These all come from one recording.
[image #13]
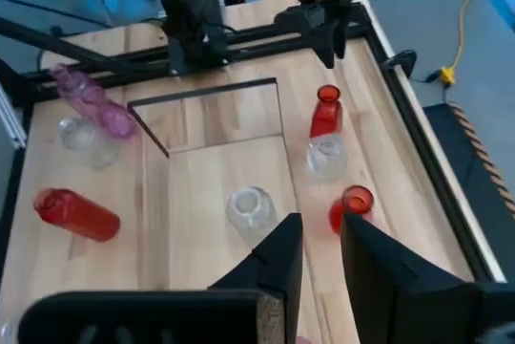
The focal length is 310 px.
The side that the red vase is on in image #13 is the left.
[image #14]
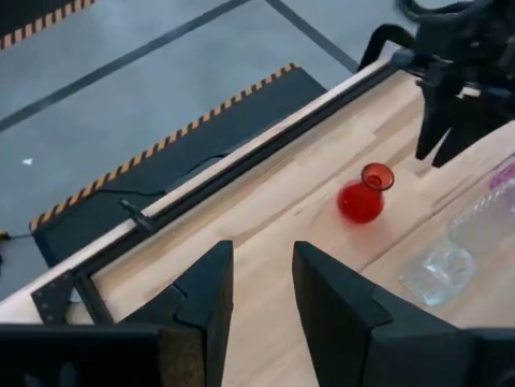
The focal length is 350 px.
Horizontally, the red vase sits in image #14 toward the right.
